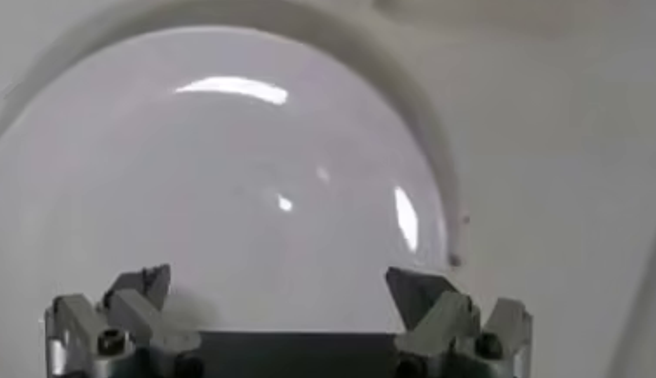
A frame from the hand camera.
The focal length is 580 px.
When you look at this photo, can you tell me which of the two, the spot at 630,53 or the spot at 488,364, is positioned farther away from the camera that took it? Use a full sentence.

When the spot at 630,53 and the spot at 488,364 are compared by camera distance, the farther is the spot at 630,53.

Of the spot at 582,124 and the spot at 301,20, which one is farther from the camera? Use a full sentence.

Comparing the spot at 301,20 with the spot at 582,124, the object at greater depth is the spot at 582,124.

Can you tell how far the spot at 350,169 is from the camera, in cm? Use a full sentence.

The camera sees the spot at 350,169 at a depth of 38.9 centimetres.

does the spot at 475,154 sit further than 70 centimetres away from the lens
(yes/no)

No.

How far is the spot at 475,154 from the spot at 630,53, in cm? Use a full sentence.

The 3D distance between the spot at 475,154 and the spot at 630,53 comes to 12.8 centimetres.

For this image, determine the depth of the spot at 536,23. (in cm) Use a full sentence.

The distance from the camera to the spot at 536,23 is 40.3 centimetres.

